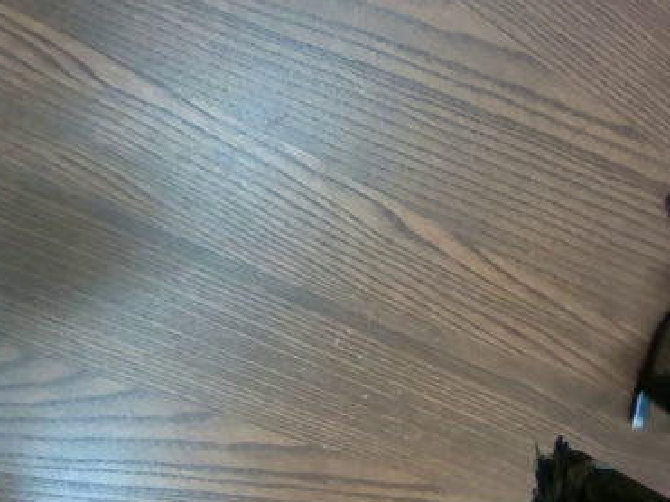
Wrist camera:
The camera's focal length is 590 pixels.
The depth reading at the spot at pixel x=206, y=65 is 12.2 in.
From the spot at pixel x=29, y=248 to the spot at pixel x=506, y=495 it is 14.9 in.
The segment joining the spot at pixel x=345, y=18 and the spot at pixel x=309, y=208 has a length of 4.3 in.
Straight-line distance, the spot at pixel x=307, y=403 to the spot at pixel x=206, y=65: 8.4 in.
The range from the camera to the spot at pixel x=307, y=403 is 14.7 in.
